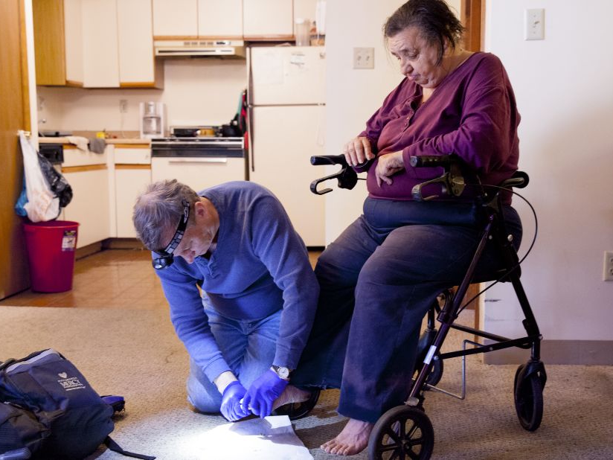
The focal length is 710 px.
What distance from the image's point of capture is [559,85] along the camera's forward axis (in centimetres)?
248

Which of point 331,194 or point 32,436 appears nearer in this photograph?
point 32,436

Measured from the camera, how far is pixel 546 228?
8.32 ft

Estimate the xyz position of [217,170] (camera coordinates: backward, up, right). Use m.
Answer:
(-5.53, 0.46, -0.68)

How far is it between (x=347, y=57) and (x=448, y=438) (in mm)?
2022

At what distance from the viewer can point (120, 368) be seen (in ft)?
8.46

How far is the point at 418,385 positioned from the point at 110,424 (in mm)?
813

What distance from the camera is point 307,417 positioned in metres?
2.10

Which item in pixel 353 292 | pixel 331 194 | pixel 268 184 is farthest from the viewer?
pixel 268 184

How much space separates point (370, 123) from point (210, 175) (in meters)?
3.56

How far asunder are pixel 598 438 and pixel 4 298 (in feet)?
9.80

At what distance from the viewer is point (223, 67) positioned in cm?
610

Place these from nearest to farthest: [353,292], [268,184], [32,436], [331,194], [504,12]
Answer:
[32,436], [353,292], [504,12], [331,194], [268,184]

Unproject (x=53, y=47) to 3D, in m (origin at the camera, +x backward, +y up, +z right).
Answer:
(-5.49, 1.39, -1.92)

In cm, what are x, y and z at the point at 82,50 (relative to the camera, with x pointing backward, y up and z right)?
(-579, 144, -179)

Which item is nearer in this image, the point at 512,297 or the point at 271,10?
the point at 512,297

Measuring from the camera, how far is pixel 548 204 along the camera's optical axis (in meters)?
2.53

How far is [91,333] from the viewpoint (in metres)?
3.05

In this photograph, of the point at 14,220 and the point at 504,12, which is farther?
the point at 14,220

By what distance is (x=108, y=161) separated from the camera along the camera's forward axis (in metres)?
5.64

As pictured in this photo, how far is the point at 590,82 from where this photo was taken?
2.47 meters

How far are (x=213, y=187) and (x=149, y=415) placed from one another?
28.4 inches

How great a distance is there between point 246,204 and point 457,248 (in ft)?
1.84
